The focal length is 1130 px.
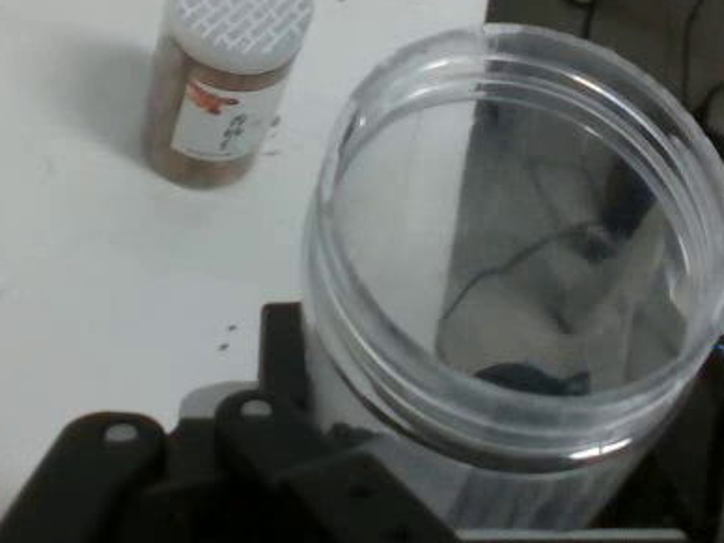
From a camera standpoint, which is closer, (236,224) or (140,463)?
(140,463)

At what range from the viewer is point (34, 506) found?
12.3 cm

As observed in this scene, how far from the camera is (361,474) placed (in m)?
0.121

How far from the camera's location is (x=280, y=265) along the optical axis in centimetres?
55.8

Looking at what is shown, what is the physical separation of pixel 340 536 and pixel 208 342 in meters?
0.426

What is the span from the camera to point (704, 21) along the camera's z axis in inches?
57.86

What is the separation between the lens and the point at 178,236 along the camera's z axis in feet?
1.804

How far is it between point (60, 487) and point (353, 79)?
51.1 centimetres

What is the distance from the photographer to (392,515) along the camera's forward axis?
114 mm

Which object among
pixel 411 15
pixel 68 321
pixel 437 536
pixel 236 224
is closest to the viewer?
pixel 437 536

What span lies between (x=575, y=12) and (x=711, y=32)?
0.182m

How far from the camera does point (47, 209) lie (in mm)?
536

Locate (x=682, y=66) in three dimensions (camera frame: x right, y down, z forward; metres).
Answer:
(0.395, -0.256, 1.426)

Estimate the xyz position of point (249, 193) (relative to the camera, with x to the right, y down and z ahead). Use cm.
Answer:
(-5.7, -4.0, 57.1)

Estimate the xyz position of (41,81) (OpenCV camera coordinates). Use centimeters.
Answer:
(-16.3, -9.7, 56.5)

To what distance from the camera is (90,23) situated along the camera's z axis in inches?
23.14

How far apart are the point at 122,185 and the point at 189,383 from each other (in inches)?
4.23

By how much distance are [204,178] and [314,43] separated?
11.7 cm

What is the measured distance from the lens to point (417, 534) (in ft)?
0.363

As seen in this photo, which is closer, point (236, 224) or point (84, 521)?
point (84, 521)

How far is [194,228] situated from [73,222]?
59 mm

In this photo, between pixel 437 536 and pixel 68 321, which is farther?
pixel 68 321

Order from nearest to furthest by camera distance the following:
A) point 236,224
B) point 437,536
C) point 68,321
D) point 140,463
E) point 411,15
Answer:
point 437,536
point 140,463
point 68,321
point 236,224
point 411,15
